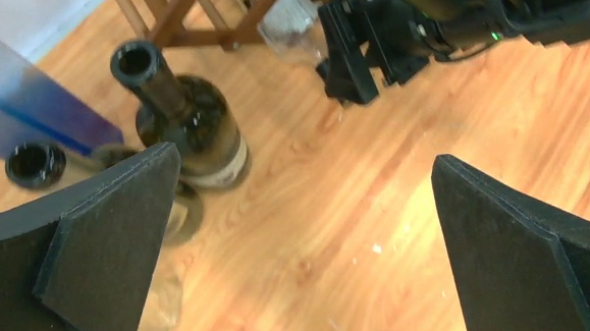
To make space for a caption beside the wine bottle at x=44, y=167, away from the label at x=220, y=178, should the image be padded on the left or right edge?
left

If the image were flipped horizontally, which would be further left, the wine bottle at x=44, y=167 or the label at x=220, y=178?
the label

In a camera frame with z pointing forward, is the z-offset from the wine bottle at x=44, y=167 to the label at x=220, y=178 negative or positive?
positive

